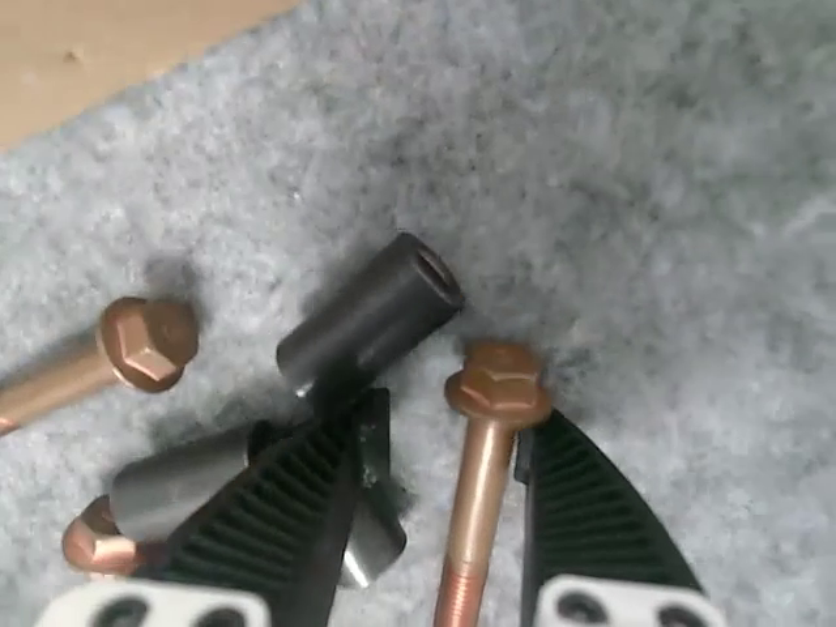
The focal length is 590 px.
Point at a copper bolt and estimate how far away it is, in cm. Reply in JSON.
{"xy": [482, 472], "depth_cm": 11.6}
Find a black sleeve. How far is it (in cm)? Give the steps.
Pixel: (372, 315)
Edge pixels: (294, 392), (441, 261)
Size in the image = √((441 - 294)² + (392 - 261)²) = 197 px
Physical size ≈ 3.7 cm
Depth = focal length × physical size / size in the image = 590 × 3.7 / 197 = 11.1 cm
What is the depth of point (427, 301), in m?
0.103
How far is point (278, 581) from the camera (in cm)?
8.1
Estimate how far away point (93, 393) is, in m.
0.127
